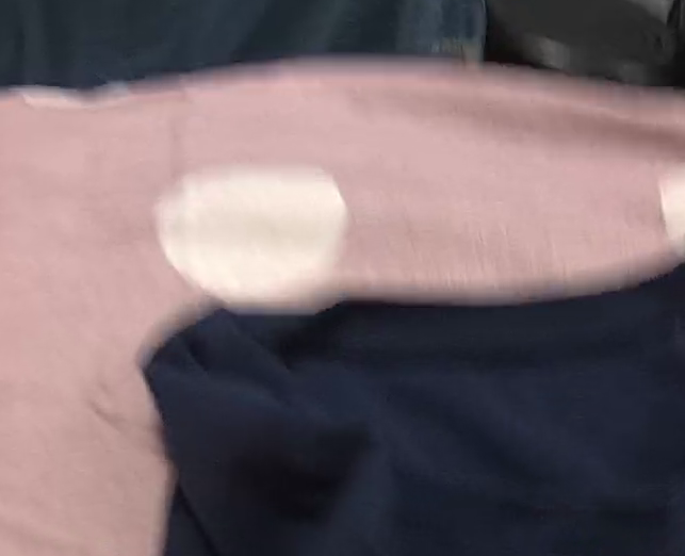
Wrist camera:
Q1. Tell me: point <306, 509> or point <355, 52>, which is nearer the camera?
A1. point <306, 509>

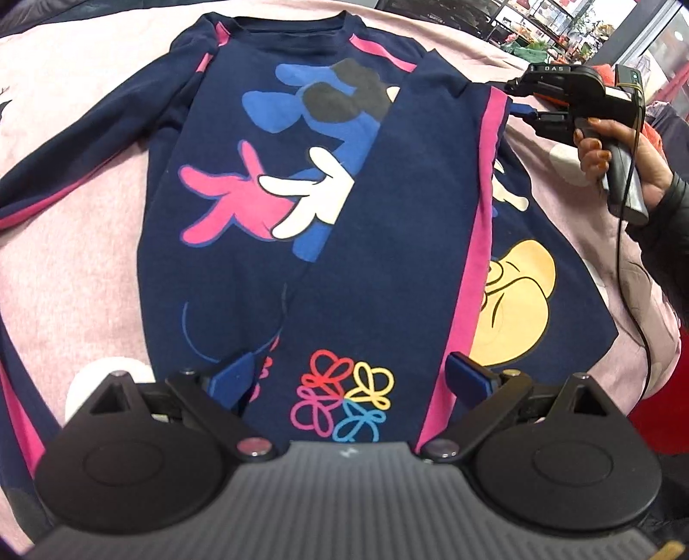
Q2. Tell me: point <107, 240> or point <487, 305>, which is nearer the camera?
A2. point <107, 240>

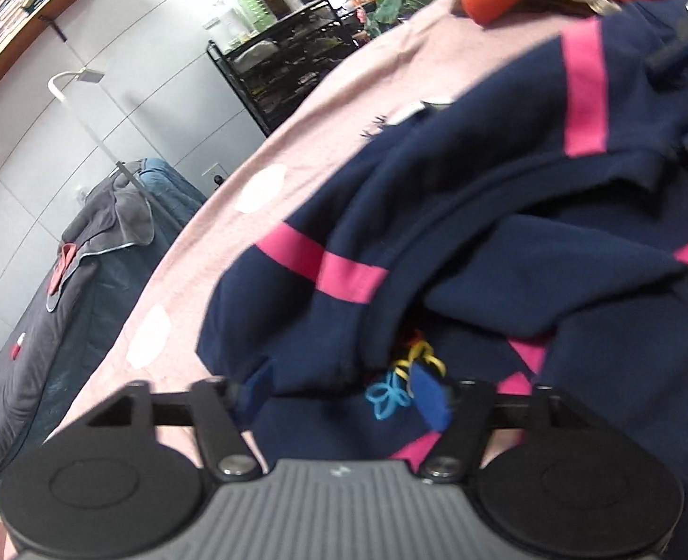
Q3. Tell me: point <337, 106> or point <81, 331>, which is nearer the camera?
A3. point <337, 106>

